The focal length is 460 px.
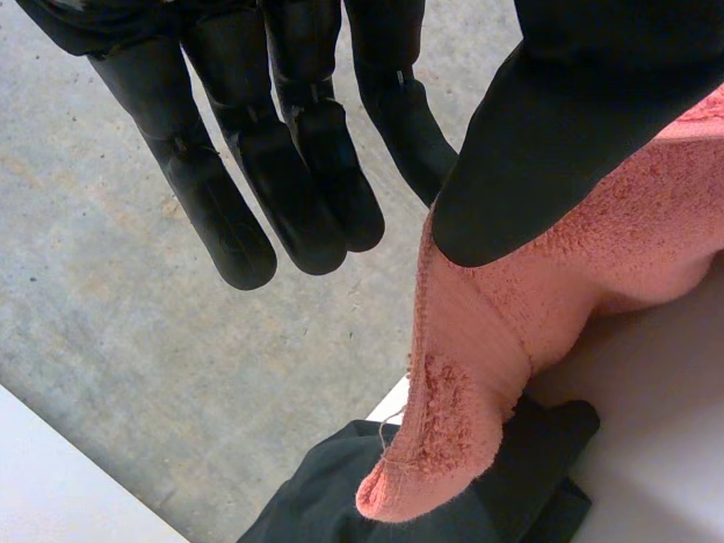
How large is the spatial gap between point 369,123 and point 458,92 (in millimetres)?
149

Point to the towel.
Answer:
(457, 399)

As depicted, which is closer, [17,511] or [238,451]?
[17,511]

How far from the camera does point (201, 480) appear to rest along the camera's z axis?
0.633 metres

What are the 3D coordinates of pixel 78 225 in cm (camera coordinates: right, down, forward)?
(-38.5, -6.2, 61.8)

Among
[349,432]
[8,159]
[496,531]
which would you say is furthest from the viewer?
[8,159]

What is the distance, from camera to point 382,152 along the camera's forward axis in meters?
0.679

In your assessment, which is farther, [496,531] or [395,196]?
[395,196]

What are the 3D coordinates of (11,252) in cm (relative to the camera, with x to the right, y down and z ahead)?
(-46.8, -2.5, 60.6)

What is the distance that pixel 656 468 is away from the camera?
0.756ft

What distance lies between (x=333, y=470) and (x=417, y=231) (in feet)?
1.365

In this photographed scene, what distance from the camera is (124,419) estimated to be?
2.038ft

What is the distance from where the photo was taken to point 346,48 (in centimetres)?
67.4

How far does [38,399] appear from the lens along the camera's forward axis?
60.6 cm

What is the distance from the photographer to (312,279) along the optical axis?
25.98 inches

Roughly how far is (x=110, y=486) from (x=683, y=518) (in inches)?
25.17

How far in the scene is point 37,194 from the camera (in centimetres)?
61.1

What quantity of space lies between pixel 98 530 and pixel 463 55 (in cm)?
81.3
